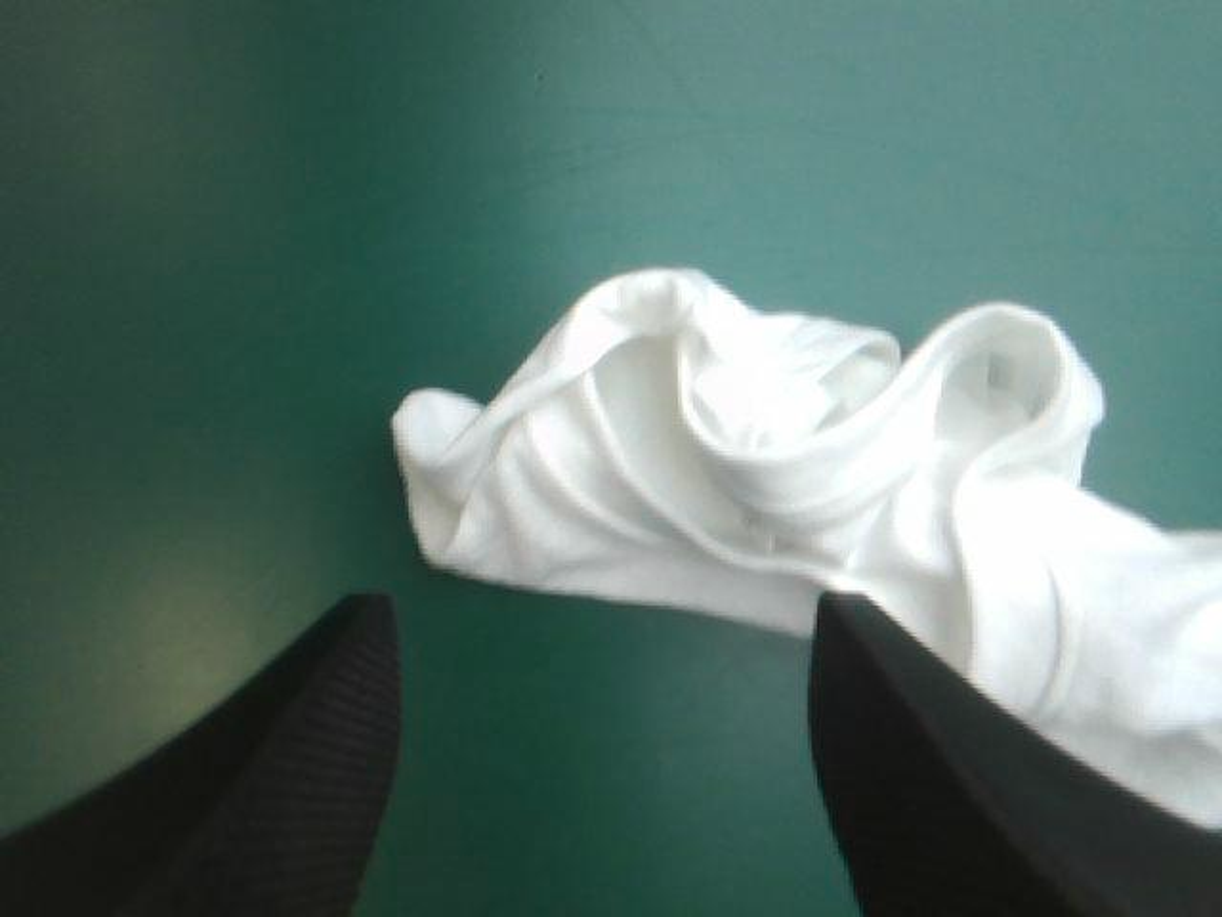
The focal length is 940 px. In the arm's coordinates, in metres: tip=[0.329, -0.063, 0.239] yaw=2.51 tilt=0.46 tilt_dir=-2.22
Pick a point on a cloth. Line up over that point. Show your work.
Cloth: pixel (690, 449)
Going straight down, the gripper lands at: (604, 570)
Offset right in the picture ≈ 0.025 m
Offset up in the picture ≈ 0.034 m
Picture right, in the arm's axes = (cos(yaw), sin(yaw)) = (cos(2.51), sin(2.51)) = (-0.807, 0.590)
Picture up, in the arm's axes = (-sin(yaw), cos(yaw)) = (-0.590, -0.807)
Move = offset right × picture right + offset up × picture up = 0.025 × (-0.807, 0.590) + 0.034 × (-0.590, -0.807) = (-0.040, -0.013) m
Target = tip + move = (0.329, -0.063) + (-0.040, -0.013) = (0.289, -0.076) m
Length of the move = √((-0.040)² + (-0.013)²) = 0.042 m
Lined up before the move (within 0.02 m)? 0.042 ≥ 0.02, so no
